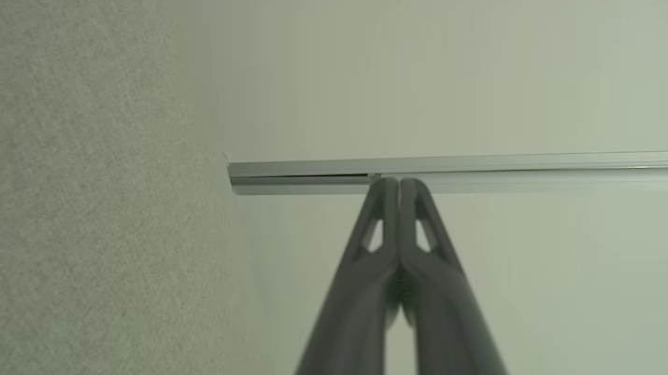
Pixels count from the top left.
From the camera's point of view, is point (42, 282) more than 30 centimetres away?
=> No.
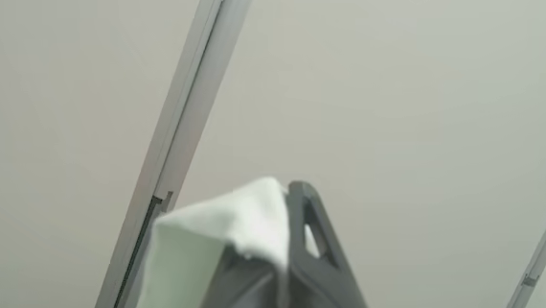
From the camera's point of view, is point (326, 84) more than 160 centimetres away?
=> No.
